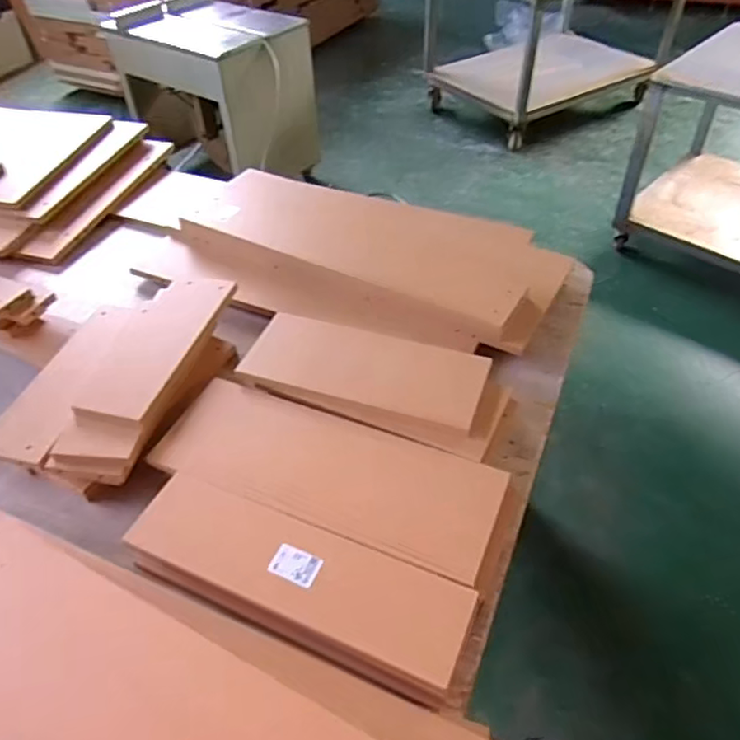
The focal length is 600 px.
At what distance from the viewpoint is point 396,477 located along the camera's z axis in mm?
841

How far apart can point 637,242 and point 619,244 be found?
0.069m

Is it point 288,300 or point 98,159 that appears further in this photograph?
point 98,159

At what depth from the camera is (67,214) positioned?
1.378m

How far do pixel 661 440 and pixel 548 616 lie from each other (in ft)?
2.243

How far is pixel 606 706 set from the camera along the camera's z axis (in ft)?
4.468

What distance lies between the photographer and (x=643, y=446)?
1811 millimetres

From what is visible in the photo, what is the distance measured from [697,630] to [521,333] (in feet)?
3.161

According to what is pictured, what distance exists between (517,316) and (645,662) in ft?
3.077

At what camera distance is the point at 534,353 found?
3.499 ft

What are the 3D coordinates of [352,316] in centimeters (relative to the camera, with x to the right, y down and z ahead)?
(-3.5, -10.7, 118.6)

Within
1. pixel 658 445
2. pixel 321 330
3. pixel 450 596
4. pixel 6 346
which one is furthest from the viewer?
pixel 658 445

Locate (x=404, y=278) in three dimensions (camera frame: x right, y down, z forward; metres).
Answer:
(0.065, -0.174, 1.147)

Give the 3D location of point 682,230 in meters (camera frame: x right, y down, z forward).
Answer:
(1.259, -0.562, 2.417)

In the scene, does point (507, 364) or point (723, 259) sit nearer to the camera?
point (507, 364)

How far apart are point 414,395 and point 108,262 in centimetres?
80.4

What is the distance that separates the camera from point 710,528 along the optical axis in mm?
1612

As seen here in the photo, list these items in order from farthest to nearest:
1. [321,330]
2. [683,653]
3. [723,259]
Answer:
[723,259]
[683,653]
[321,330]

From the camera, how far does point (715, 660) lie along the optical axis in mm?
1414

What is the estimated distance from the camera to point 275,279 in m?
1.239

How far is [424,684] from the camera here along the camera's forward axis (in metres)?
0.653

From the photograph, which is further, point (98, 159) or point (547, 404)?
point (98, 159)

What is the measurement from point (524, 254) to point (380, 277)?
10.95 inches
